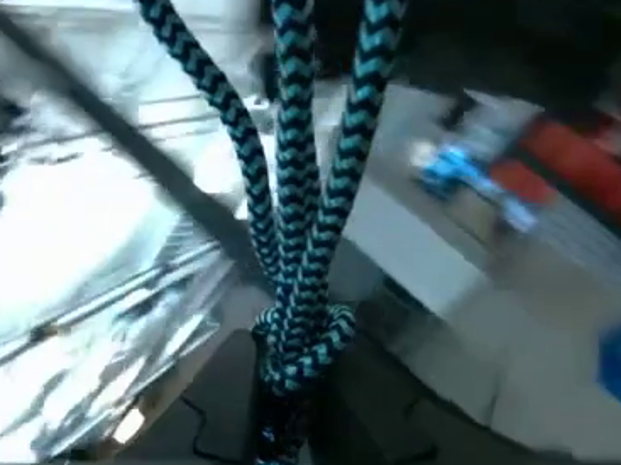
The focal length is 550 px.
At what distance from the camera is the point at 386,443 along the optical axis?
0.208ft

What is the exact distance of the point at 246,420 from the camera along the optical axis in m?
0.068

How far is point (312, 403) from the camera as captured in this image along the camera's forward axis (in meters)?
0.088

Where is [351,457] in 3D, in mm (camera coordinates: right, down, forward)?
(5, 29, 71)

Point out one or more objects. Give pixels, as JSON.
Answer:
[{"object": "teal-and-black braided cable", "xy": [298, 151]}]

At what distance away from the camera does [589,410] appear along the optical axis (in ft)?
9.001

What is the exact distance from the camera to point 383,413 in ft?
0.231

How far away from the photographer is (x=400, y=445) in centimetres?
6.3

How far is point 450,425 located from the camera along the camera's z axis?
0.224 feet

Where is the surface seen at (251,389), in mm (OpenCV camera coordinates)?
(-9, 22, 76)

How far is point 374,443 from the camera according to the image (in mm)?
64
